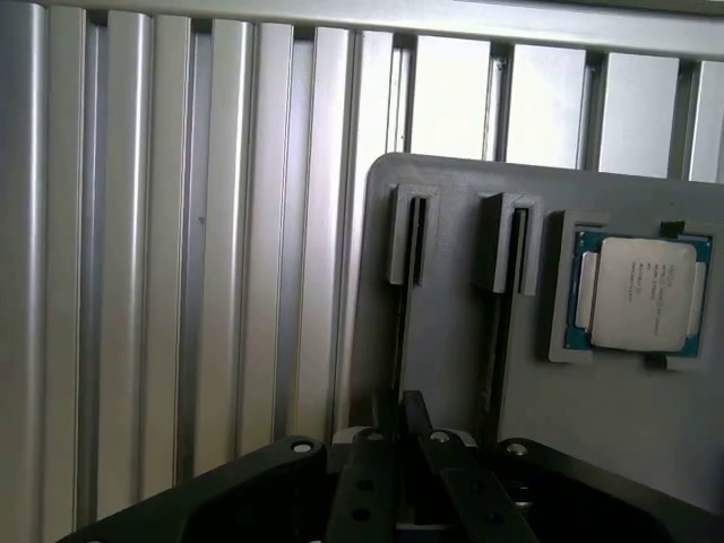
**What's the depth to the spot at pixel (352, 312)? Answer in a sentence.**
The distance between the camera and the spot at pixel (352, 312) comes out to 18.1 centimetres.

**What's the depth to the spot at pixel (679, 507)? Answer in a sentence.**
The distance between the camera and the spot at pixel (679, 507) comes out to 7.9 centimetres.

**What's the depth to the spot at pixel (688, 526)? Answer in a sentence.**
The distance between the camera and the spot at pixel (688, 526) comes out to 7.3 centimetres.

**What's the depth to the processor chip located at (639, 293)? Answer in a sentence.**
The distance between the camera and the processor chip located at (639, 293) comes out to 16.4 centimetres.

**What's the depth to the spot at pixel (226, 216)? Answer in a sentence.**
The distance between the camera and the spot at pixel (226, 216) comes out to 17.9 centimetres.

